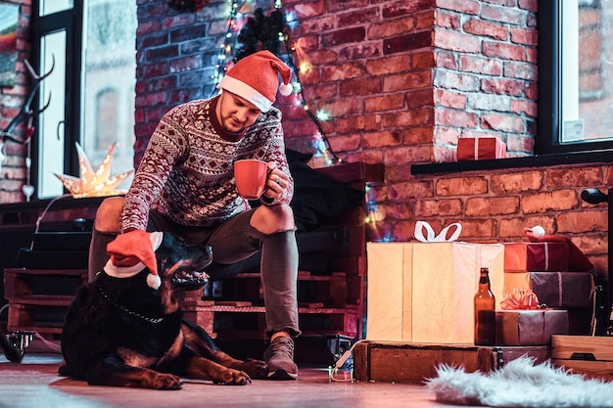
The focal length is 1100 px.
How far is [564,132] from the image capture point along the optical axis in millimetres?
4492

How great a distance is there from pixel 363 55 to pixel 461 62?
1.39 ft

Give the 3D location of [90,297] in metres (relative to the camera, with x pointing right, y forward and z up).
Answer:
(-0.62, 3.17, -0.27)

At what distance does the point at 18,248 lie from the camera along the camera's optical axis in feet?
19.5

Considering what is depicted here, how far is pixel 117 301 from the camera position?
315cm

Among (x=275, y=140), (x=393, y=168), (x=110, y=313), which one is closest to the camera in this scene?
(x=110, y=313)

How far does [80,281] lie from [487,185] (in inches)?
78.1

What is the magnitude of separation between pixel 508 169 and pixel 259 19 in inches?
57.6

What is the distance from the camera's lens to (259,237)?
362 centimetres

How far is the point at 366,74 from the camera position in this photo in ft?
15.1

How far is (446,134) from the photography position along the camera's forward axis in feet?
14.4

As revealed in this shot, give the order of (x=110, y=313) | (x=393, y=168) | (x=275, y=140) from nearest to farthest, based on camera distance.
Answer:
(x=110, y=313) < (x=275, y=140) < (x=393, y=168)

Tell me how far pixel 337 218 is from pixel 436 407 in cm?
198

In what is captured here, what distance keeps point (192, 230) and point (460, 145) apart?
117cm

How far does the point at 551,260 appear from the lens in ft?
12.5

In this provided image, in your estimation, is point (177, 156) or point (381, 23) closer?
point (177, 156)

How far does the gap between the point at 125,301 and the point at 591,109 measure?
2.16 metres

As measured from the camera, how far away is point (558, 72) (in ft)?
14.9

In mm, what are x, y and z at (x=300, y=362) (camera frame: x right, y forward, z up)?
(-25, 4355, -629)

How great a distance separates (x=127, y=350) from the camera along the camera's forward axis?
314 centimetres

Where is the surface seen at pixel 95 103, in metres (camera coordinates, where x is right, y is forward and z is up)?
(-1.23, 6.39, 0.59)

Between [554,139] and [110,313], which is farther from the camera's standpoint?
[554,139]

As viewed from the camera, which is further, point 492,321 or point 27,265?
point 27,265
